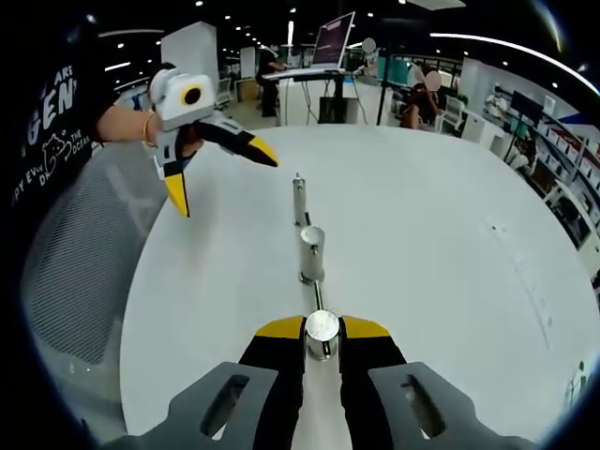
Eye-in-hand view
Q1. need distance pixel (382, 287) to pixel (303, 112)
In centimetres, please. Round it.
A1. approximately 213 cm

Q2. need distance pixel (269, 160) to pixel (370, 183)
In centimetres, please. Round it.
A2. approximately 18 cm

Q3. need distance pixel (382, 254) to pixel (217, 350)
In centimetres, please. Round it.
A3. approximately 20 cm

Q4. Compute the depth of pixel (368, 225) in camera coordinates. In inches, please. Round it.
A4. approximately 10 in

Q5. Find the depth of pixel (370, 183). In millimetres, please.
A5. approximately 322 mm

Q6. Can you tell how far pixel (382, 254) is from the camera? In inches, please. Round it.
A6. approximately 9 in

